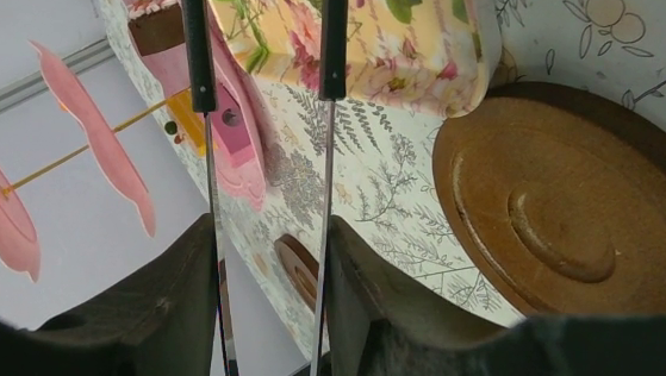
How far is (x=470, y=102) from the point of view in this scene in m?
0.172

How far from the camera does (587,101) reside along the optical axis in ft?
0.501

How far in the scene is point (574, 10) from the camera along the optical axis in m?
0.144

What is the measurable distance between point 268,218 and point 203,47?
1.513 ft

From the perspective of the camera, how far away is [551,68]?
0.530 ft

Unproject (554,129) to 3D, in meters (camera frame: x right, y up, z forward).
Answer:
(0.065, 0.018, 0.159)

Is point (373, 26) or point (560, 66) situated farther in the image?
point (373, 26)

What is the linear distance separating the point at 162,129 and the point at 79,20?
0.231 metres

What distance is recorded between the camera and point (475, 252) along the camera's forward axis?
232mm

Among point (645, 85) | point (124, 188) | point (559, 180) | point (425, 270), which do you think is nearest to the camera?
point (645, 85)

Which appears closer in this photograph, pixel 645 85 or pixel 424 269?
pixel 645 85

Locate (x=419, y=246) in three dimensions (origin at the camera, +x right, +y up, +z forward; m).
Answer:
(0.048, -0.033, 0.301)

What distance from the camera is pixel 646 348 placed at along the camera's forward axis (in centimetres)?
3.6

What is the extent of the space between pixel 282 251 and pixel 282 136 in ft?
0.627

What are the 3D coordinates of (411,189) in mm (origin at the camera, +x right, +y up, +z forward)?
(39, -1, 272)

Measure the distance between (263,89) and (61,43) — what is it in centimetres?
64.1

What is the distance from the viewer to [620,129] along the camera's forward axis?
0.145 m

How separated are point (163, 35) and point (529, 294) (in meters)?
0.327

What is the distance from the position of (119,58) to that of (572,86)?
0.860 metres

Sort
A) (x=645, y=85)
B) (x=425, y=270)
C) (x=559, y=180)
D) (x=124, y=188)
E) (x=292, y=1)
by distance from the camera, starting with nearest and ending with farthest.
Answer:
(x=645, y=85)
(x=559, y=180)
(x=292, y=1)
(x=425, y=270)
(x=124, y=188)

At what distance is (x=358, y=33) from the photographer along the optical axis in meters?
0.226

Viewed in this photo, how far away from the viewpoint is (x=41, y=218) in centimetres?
84.2

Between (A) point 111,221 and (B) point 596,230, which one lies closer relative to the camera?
(B) point 596,230
